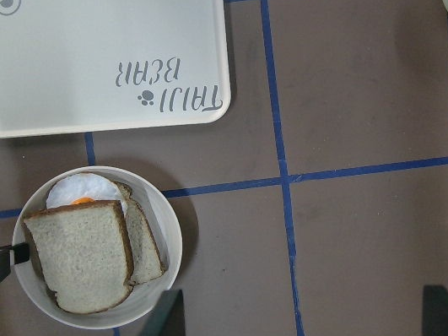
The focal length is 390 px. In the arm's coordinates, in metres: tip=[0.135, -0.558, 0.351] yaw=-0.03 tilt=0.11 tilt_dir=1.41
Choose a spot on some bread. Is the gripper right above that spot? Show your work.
Bread: at (81, 241)
Where the gripper would land: (278, 197)
Error right in the image ≈ -0.238 m
Error up in the image ≈ -0.041 m
Image right, in the arm's axes = (cos(yaw), sin(yaw)) = (cos(-0.03), sin(-0.03)) = (1.000, -0.030)
Image up, in the arm's axes = (-sin(yaw), cos(yaw)) = (0.030, 1.000)
Move = error right × image right + error up × image up = -0.238 × (1.000, -0.030) + (-0.041) × (0.030, 1.000) = (-0.239, -0.034) m
New position = tip + move = (0.135, -0.558) + (-0.239, -0.034) = (-0.104, -0.592) m
Distance to move = √((-0.239)² + (-0.034)²) = 0.241 m
Lined up (within 0.02 m)? 0.241 ≥ 0.02, so no
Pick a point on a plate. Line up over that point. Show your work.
Plate: at (162, 218)
Where the gripper would land: (278, 197)
Error right in the image ≈ -0.154 m
Error up in the image ≈ -0.025 m
Image right, in the arm's axes = (cos(yaw), sin(yaw)) = (cos(-0.03), sin(-0.03)) = (1.000, -0.030)
Image up, in the arm's axes = (-sin(yaw), cos(yaw)) = (0.030, 1.000)
Move = error right × image right + error up × image up = -0.154 × (1.000, -0.030) + (-0.025) × (0.030, 1.000) = (-0.155, -0.020) m
New position = tip + move = (0.135, -0.558) + (-0.155, -0.020) = (-0.020, -0.578) m
Distance to move = √((-0.155)² + (-0.020)²) = 0.156 m
Lined up before moving (within 0.02 m)? 0.156 ≥ 0.02, so no
